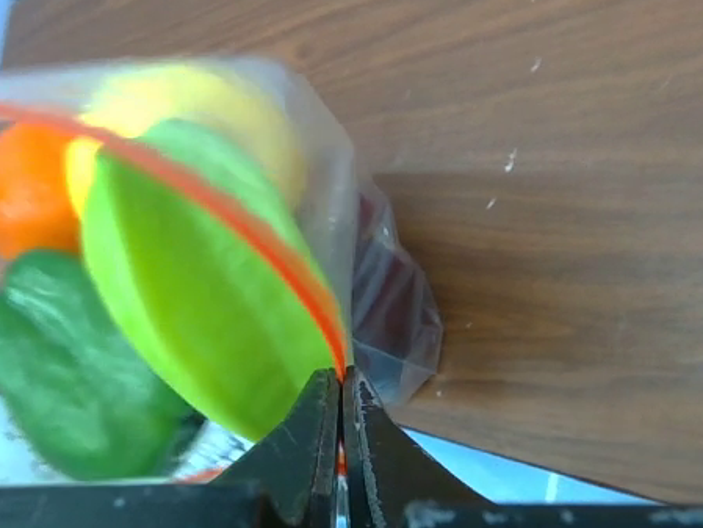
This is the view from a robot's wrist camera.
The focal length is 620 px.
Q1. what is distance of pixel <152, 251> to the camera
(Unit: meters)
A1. 0.147 meters from the camera.

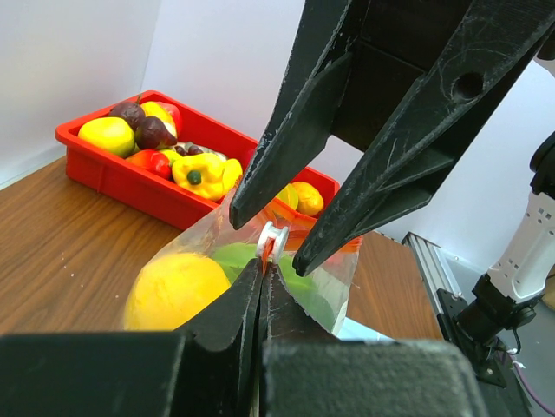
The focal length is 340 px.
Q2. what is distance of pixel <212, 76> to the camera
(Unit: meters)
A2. 0.735 meters from the camera.

